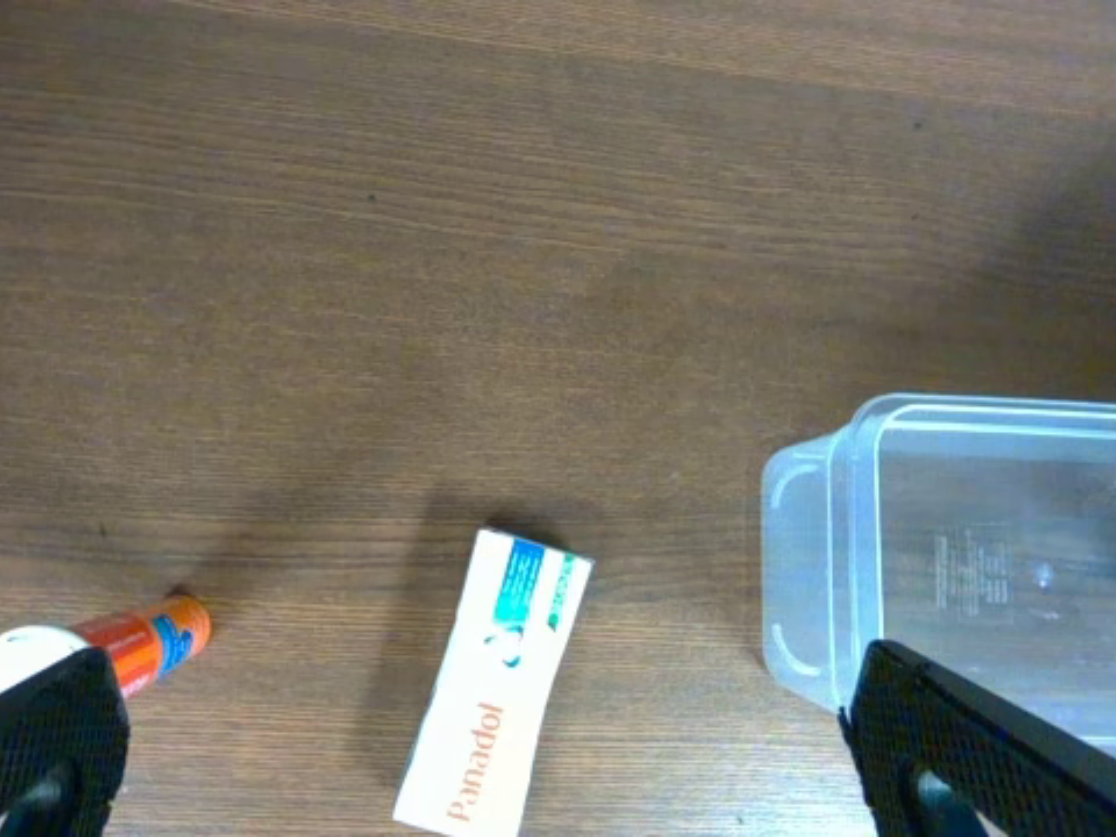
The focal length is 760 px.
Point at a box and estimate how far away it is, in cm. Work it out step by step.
Location: (463, 789)
Edges: (439, 673), (544, 705)
Size in pixels = sqrt((544 - 439)**2 + (705 - 673)**2) = 110 px
Actual size ~ 4.5 cm
Depth = focal length * actual size / size in pixels = 760 * 4.5 / 110 = 31.1 cm
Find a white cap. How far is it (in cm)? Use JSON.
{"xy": [31, 647], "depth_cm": 19.2}
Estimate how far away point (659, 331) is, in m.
0.37
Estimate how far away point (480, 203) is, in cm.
37.2
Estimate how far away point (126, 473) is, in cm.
33.1
